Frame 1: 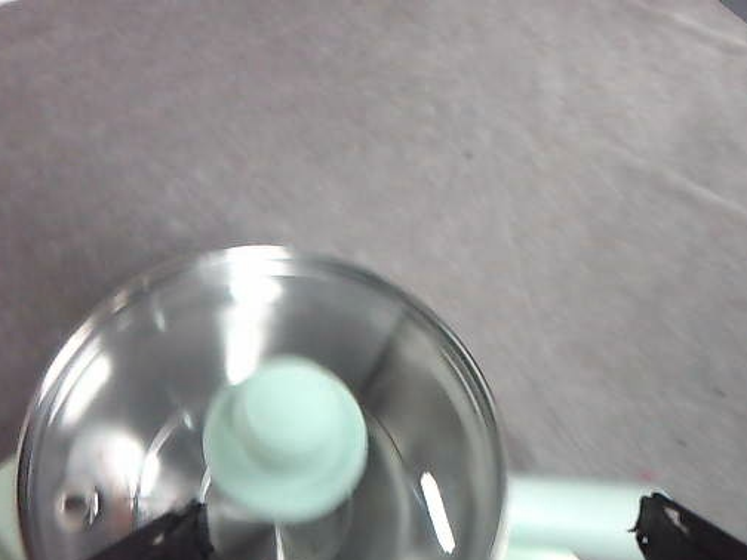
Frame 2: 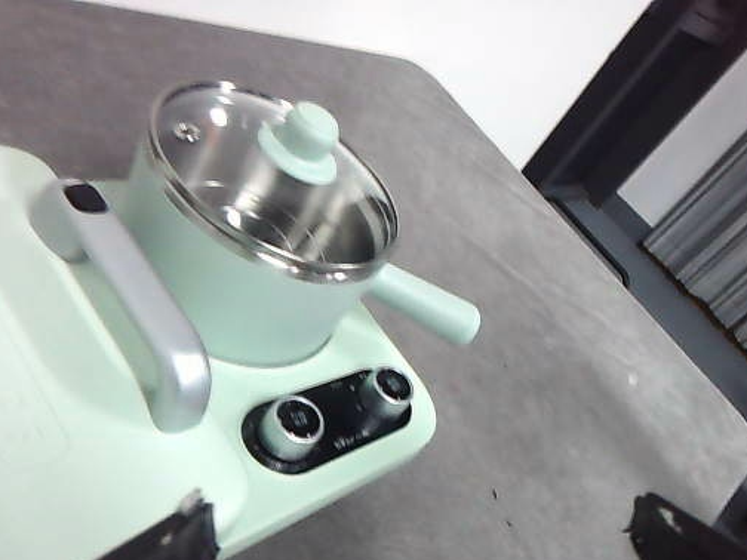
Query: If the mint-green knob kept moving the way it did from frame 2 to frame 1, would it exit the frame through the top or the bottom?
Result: the bottom
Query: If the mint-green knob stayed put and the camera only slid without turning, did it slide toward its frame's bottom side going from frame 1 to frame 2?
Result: yes
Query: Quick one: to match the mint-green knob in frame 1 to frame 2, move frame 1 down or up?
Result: up
